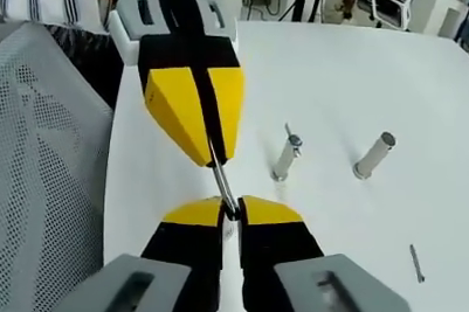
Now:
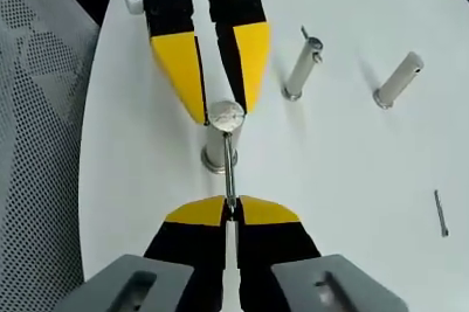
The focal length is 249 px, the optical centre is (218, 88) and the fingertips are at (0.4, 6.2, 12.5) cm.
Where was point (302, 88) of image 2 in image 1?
[287, 171]
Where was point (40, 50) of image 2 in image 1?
[64, 131]
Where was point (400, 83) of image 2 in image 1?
[376, 157]
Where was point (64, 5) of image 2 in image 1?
[82, 91]
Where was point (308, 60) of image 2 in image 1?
[290, 152]
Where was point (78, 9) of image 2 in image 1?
[95, 96]
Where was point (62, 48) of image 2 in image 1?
[82, 129]
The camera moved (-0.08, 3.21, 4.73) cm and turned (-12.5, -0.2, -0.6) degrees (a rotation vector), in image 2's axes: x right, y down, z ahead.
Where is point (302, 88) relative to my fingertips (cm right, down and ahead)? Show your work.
Same point in image 1: (287, 171)
Lens distortion: too large to triangulate
Estimated depth ≈ 20.7 cm
Right of the camera ≈ 7.3 cm
Down from the camera ≈ 0.0 cm
From the fingertips = (right, down, depth) − fingertips = (7.3, 0.0, 20.7) − (0.4, 6.2, 12.5) = (6.9, -6.2, 8.2) cm
Between the fingers? no
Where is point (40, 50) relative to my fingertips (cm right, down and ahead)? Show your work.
Same point in image 1: (64, 131)
Lens distortion: too large to triangulate
Estimated depth ≈ 18.8 cm
Right of the camera ≈ -16.8 cm
Down from the camera ≈ -3.6 cm
From the fingertips = (right, down, depth) − fingertips = (-16.8, -3.6, 18.8) − (0.4, 6.2, 12.5) = (-17.2, -9.8, 6.3) cm
Between the fingers? no
